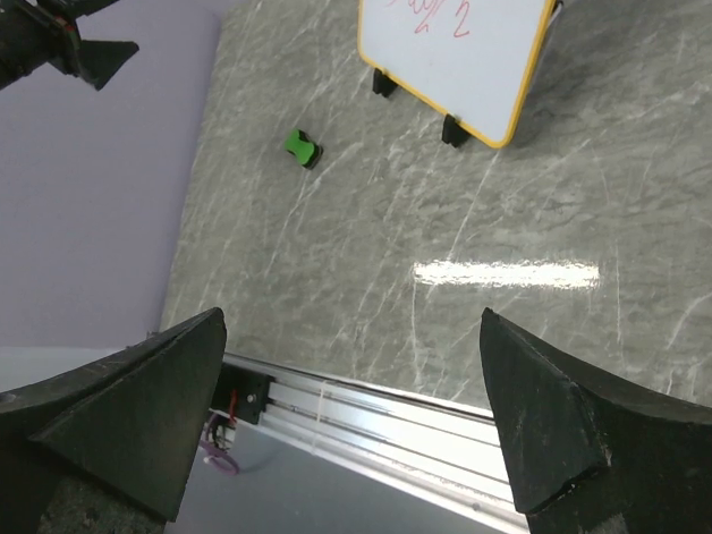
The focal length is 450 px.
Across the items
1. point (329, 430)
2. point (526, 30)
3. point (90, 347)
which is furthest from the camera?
point (90, 347)

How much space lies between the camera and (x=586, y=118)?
416mm

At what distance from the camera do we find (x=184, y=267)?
86.1cm

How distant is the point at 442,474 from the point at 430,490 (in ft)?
0.072

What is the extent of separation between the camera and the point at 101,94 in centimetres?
82.4

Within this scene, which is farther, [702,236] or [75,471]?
[702,236]

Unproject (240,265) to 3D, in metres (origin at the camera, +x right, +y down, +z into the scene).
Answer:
(-0.189, -0.002, 0.738)

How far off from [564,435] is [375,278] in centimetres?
46.2

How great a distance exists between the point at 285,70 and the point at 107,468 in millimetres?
786

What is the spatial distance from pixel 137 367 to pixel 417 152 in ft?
1.608

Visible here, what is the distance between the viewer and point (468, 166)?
49.1 cm

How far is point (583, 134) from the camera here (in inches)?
16.32

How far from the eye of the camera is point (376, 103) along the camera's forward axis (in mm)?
604

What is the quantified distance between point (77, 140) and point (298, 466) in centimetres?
68.0

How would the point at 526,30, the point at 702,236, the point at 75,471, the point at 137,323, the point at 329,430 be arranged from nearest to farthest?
the point at 75,471
the point at 702,236
the point at 526,30
the point at 329,430
the point at 137,323

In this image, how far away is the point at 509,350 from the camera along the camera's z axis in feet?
0.379

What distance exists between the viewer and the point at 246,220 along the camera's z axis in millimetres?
754

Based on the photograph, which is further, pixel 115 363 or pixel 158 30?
pixel 158 30

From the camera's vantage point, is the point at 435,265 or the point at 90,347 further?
the point at 90,347

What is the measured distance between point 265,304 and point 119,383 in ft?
1.952

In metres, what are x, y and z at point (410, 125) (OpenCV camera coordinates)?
(0.069, -0.178, 0.557)

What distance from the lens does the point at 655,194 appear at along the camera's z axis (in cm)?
36.5

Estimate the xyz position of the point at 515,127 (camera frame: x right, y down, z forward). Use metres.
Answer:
(0.151, -0.133, 0.417)
